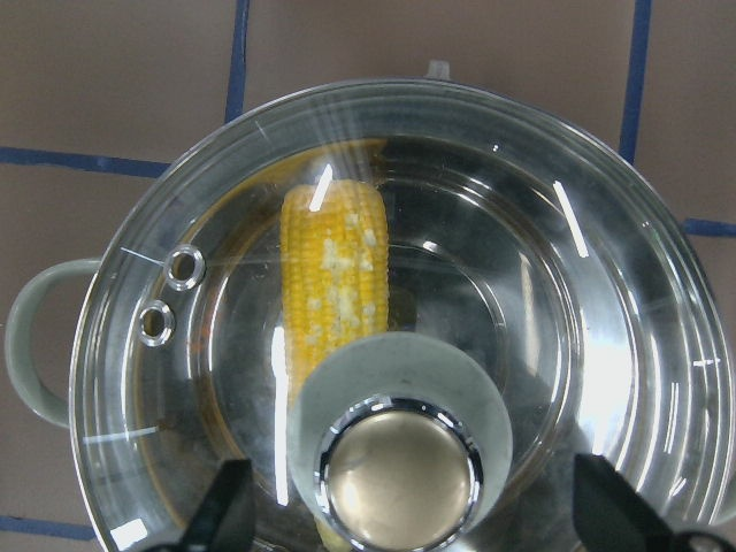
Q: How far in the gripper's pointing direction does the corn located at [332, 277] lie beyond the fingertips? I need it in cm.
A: Approx. 7.5 cm
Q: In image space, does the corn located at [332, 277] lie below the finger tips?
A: No
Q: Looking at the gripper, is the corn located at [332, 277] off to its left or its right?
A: Left
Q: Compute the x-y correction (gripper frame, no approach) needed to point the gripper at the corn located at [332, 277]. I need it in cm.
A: Left by 2.8 cm; up by 4.9 cm
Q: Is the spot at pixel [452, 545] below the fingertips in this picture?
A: Yes
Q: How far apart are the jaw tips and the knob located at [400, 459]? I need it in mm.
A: Approx. 19 mm
